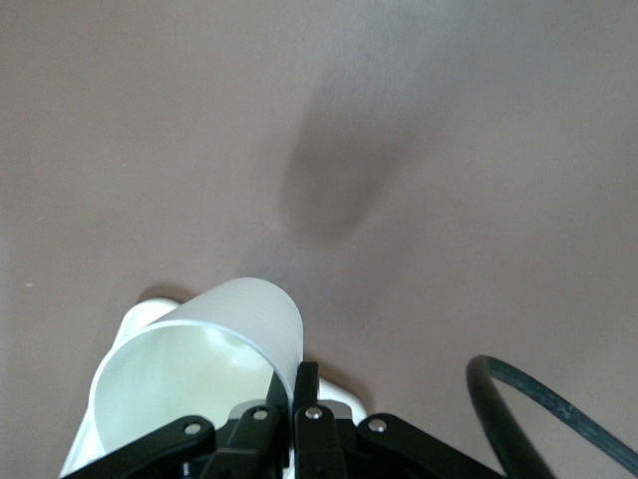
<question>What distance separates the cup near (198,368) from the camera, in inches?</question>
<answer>7.7</answer>
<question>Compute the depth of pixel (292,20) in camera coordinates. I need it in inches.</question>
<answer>9.2</answer>
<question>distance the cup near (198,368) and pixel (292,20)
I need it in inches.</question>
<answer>8.2</answer>
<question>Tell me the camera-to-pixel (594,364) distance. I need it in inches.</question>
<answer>11.3</answer>
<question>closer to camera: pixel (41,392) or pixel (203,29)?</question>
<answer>pixel (203,29)</answer>
